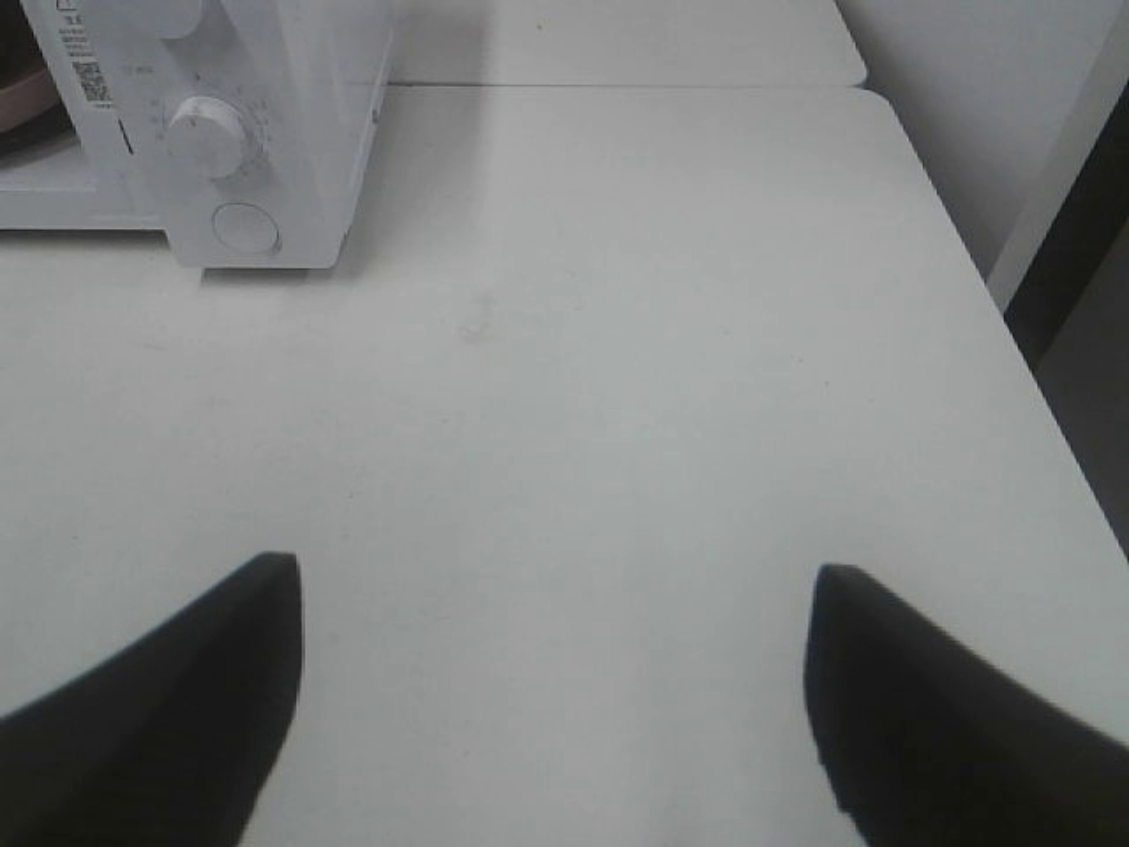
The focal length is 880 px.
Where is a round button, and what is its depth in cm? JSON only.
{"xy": [244, 228], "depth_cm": 49.7}
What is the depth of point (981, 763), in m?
0.081
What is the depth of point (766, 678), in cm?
37.0
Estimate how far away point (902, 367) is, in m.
0.492
